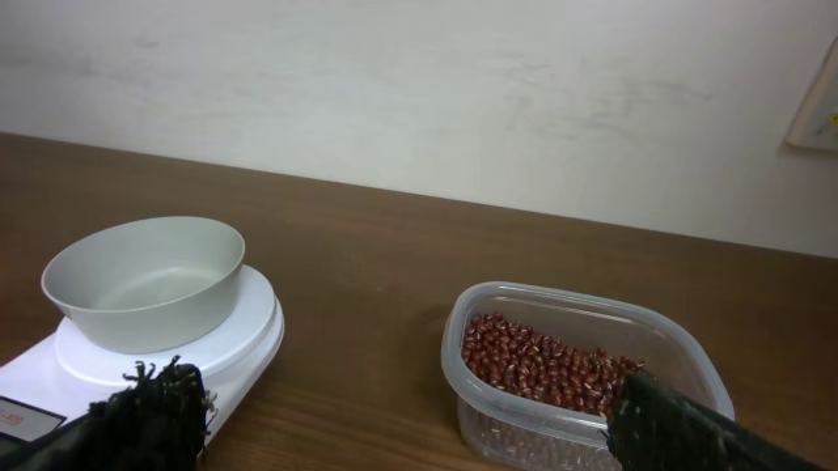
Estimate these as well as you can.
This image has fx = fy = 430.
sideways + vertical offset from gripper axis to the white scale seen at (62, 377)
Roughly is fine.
23 cm to the left, 12 cm down
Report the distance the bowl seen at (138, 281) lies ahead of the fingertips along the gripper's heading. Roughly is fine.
approx. 21 cm
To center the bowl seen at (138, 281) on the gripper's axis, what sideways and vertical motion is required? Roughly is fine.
22 cm to the left, 10 cm down
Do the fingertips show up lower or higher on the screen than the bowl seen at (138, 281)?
lower
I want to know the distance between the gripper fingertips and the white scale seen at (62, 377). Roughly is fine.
approx. 29 cm
